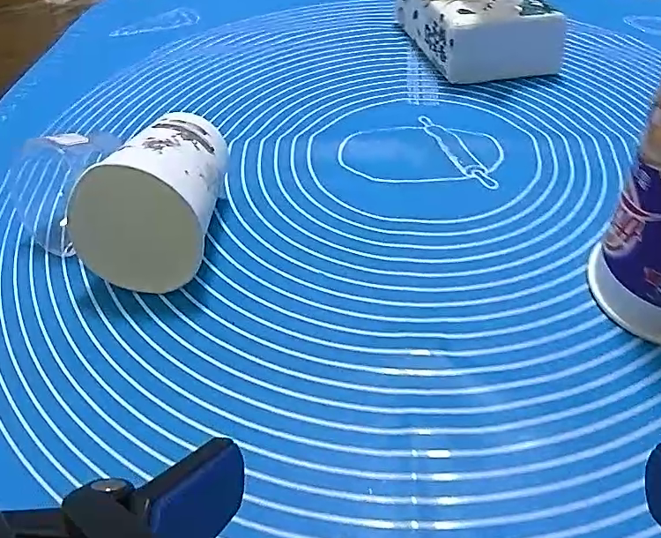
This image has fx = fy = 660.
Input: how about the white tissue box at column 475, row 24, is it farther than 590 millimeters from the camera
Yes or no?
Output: No
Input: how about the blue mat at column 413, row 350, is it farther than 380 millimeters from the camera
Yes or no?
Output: No
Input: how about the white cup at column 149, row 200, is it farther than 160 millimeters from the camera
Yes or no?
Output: Yes
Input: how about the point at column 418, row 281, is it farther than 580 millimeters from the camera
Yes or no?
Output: No
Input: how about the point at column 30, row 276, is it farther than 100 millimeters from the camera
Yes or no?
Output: Yes
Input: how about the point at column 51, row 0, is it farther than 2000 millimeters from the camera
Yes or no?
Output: No
